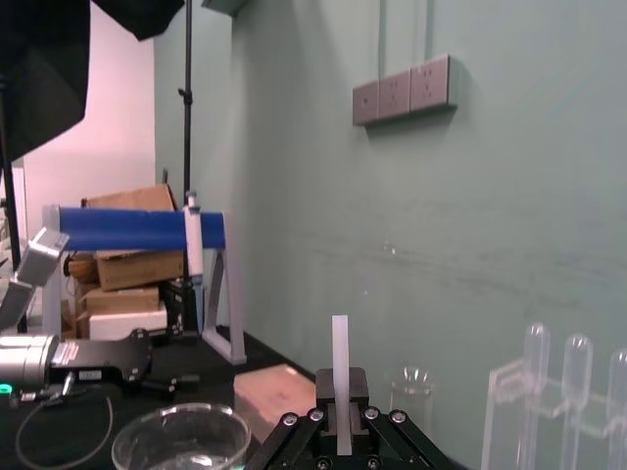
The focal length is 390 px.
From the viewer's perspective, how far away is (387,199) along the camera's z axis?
0.874m

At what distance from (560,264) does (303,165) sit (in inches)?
28.99

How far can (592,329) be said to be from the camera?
55.7 cm

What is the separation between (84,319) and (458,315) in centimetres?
159.6

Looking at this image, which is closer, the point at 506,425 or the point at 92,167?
the point at 506,425

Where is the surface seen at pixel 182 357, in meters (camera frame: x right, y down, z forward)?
(-0.257, 0.223, 0.733)

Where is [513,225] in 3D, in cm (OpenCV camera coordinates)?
(33.1, -2.6, 64.6)

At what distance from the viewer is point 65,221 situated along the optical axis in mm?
572

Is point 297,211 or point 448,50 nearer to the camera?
point 448,50

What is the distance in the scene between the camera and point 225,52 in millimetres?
1555

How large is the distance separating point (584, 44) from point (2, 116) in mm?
1348

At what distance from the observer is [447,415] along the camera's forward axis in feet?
2.493

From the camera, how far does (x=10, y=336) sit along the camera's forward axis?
0.395 metres

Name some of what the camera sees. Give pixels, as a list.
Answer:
- rod [340, 354]

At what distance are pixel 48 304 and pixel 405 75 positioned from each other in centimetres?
73.7

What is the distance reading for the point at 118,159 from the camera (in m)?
2.428

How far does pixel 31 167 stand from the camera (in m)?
2.199

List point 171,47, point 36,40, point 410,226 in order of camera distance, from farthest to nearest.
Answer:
1. point 171,47
2. point 36,40
3. point 410,226
